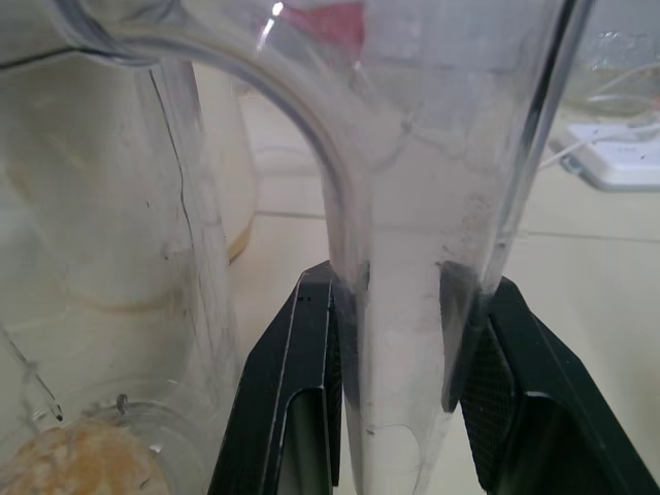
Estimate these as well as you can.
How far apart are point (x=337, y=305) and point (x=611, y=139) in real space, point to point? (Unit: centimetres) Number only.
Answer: 44.0
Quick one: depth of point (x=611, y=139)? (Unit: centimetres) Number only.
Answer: 39.3
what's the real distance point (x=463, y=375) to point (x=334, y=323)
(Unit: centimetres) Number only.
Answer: 2.4
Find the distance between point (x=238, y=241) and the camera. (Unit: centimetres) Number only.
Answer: 27.5
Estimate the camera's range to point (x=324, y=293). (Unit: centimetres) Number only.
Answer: 7.2
